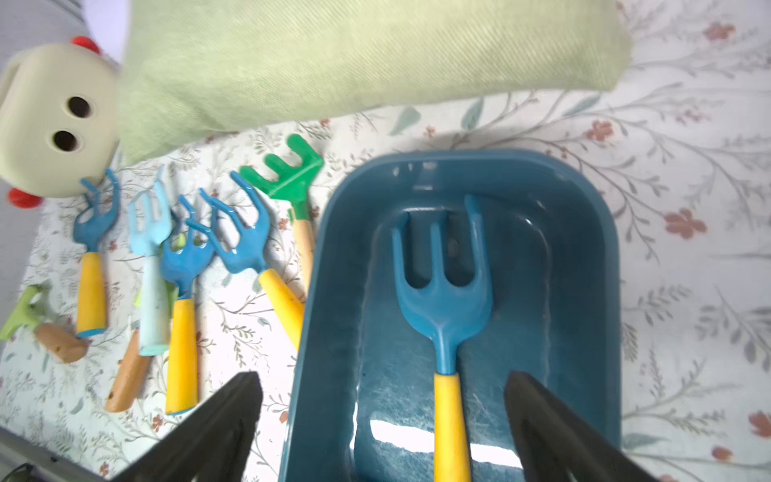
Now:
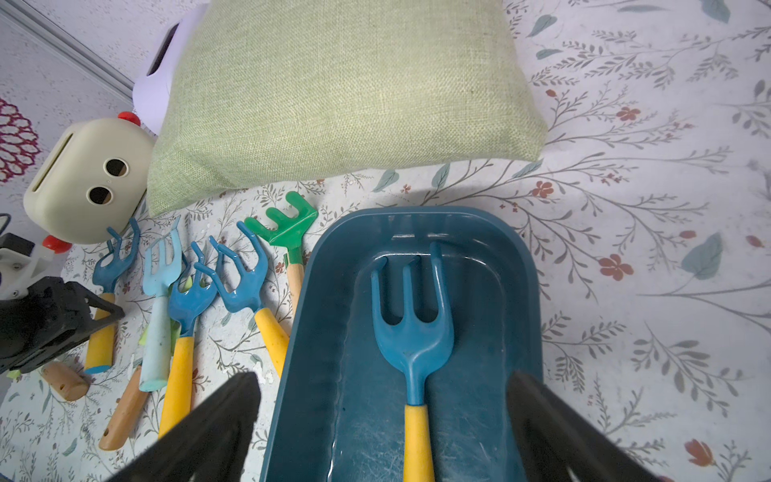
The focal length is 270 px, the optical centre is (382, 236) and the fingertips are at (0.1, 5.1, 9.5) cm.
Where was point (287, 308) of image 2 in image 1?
[294, 268]
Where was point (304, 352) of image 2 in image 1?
[321, 319]
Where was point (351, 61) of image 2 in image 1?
out of view
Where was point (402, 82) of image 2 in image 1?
out of view
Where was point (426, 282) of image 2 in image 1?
[459, 241]
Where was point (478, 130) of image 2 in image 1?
[543, 46]
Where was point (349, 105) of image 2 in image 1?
[372, 10]
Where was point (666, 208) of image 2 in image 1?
[756, 152]
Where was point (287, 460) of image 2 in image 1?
[309, 429]
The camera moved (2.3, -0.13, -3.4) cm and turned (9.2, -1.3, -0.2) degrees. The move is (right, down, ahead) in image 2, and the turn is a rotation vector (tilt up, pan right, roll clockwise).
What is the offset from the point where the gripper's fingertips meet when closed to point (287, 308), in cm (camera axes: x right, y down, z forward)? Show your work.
Same point in image 1: (294, 268)
Lens distortion: small
Corrected for the turn = (294, 268) rotated by (-9.2, 1.3, 0.2) degrees = (298, 312)
Shift in x = 298 − 287 = 11 px
Pixels from centre = 298 − 382 = -84 px
Depth = (focal length × move right − pixels from centre × move ahead) / shift = (270 × 2.3 − (-84) × (-3.4)) / 11 = (621 − 285.6) / 11 = 335.4 / 11 = 30.5 cm
Right of the camera ≈ -10.8 cm
Down from the camera ≈ 7.6 cm
From the fingertips = (right, down, depth) − fingertips = (-10.8, 7.6, 30.5) − (0.1, 5.1, 9.5) = (-10.9, 2.5, 21.0) cm
Would closing now pinch that exact spot? no
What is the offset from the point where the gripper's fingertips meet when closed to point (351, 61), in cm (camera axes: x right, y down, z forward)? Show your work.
Same point in image 1: out of view, so can't triangulate
Depth ≈ 20.3 cm
Right of the camera ≈ -2.3 cm
Down from the camera ≈ -12.3 cm
From the fingertips = (right, down, depth) − fingertips = (-2.3, -12.3, 20.3) − (0.1, 5.1, 9.5) = (-2.4, -17.4, 10.8) cm
Would closing now pinch that exact spot? no
